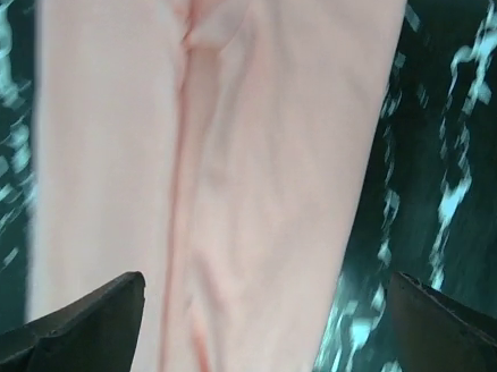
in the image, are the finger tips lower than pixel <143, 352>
no
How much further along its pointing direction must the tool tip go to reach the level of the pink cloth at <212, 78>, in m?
0.165 m
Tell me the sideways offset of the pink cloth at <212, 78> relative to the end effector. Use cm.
3.2 cm to the left
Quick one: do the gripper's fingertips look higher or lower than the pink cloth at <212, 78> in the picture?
lower
